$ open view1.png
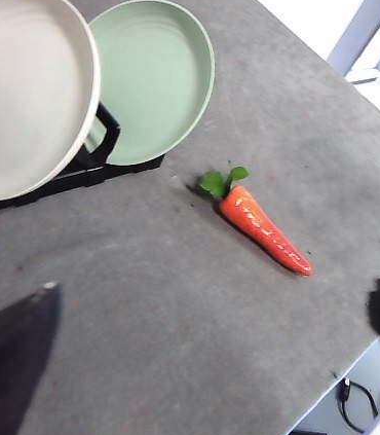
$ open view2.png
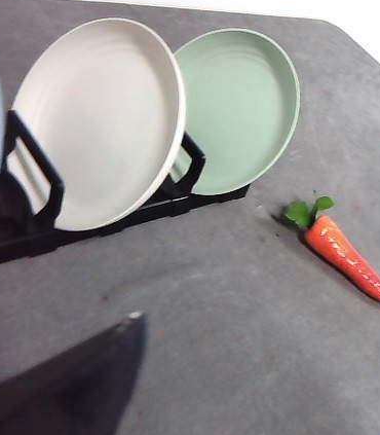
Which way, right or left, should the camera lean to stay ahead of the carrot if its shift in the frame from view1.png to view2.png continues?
Right.
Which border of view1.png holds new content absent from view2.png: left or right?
Right.
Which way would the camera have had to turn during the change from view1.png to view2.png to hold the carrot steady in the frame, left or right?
Right.
